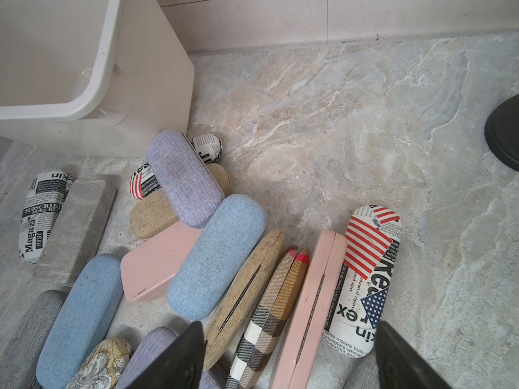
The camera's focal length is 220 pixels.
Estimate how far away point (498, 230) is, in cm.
25.8
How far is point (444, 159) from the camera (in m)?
0.30
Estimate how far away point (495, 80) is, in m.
0.32
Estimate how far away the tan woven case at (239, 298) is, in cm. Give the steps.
Real size: about 3.2 cm
Endpoints: (227, 291), (254, 307)
Size in pixels = sqrt((254 - 227)^2 + (307 - 291)^2) = 31 px
Distance = focal length * real size / size in pixels = 220 * 3.2 / 31 = 22.7 cm
